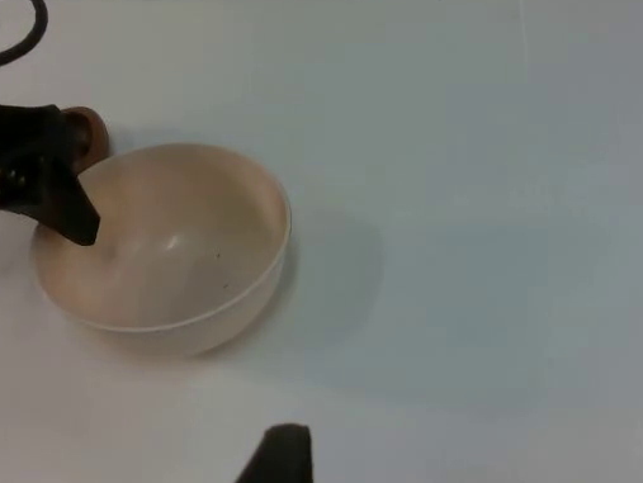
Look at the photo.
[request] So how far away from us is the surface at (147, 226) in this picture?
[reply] 509 millimeters.
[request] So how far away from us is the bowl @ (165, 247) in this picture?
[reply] 516 millimeters.
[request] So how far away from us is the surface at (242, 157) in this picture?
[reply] 478 millimeters.
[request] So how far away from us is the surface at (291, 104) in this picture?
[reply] 620 millimeters.
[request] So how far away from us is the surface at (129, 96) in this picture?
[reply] 642 millimeters.
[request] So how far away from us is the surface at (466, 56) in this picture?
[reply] 646 millimeters.
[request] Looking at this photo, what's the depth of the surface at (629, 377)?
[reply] 431 millimeters.
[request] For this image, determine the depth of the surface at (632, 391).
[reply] 424 millimeters.
